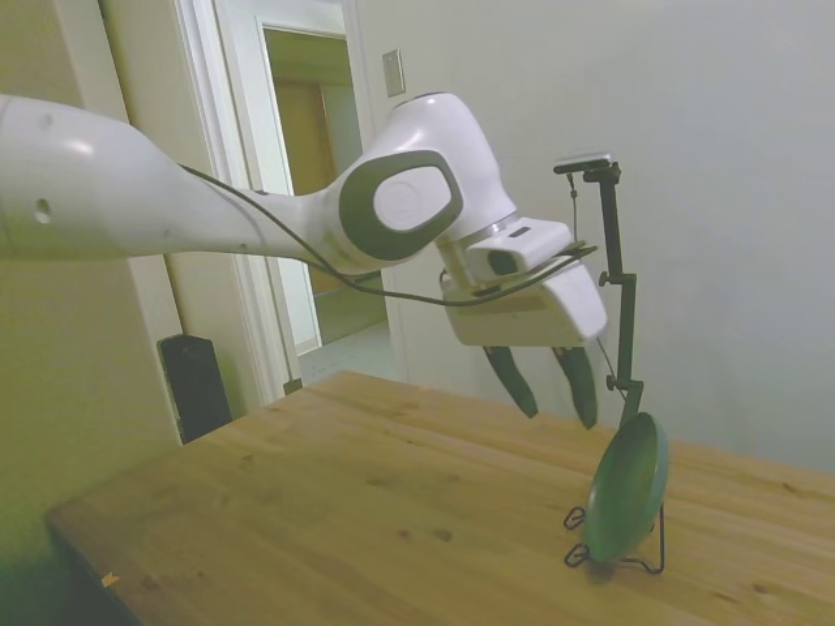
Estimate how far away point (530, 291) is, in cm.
46.6
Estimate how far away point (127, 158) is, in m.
0.347
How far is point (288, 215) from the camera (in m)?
0.506
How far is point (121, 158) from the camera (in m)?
0.343
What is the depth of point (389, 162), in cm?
42.0
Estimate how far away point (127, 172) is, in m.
0.345
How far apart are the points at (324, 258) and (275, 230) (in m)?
0.053
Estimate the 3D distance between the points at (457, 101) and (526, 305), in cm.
19.7
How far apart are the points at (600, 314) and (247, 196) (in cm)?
34.2
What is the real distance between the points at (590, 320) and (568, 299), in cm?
2.9
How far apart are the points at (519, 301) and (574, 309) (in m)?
0.064
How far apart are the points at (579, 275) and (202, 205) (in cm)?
33.4
